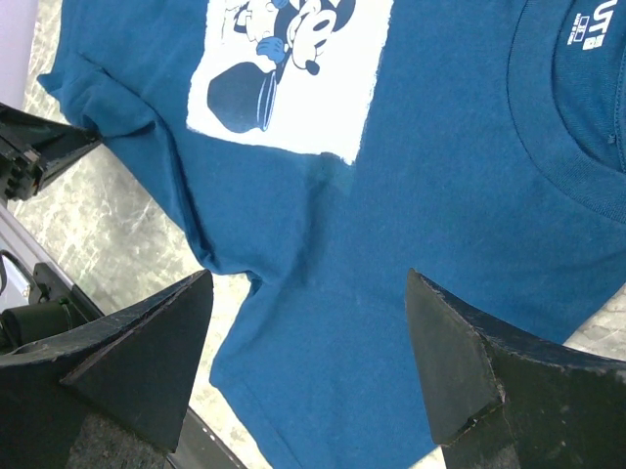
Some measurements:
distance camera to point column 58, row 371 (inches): 2.5
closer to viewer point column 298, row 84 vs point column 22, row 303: point column 298, row 84
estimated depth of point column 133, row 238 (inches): 16.3
